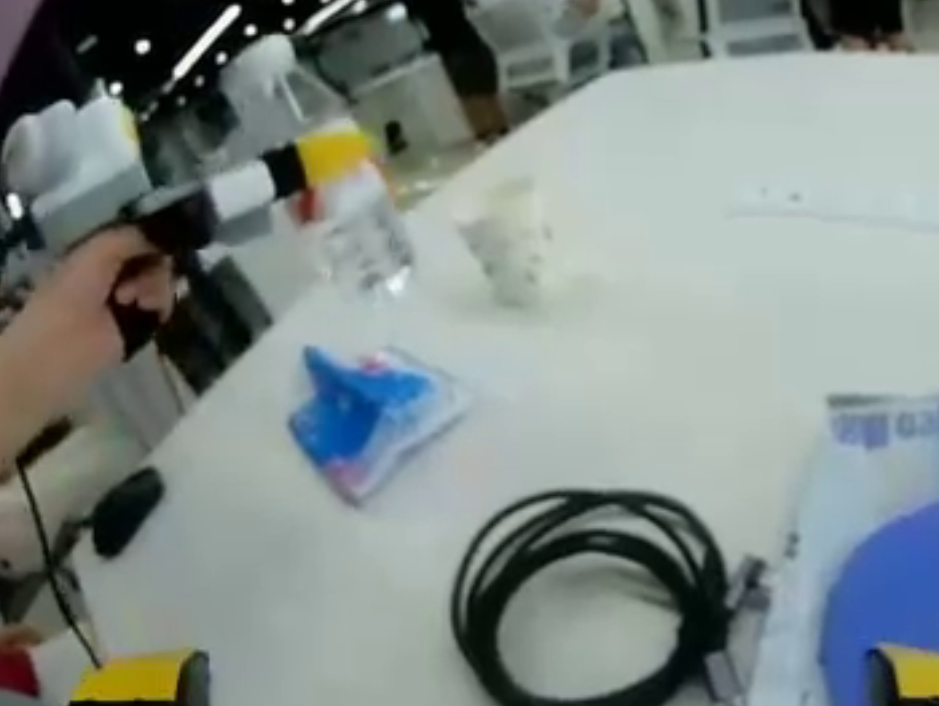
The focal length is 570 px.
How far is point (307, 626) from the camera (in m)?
0.275
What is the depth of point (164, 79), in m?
3.758
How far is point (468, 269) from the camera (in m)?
0.511
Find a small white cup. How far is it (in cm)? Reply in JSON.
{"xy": [505, 232], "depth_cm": 38.2}
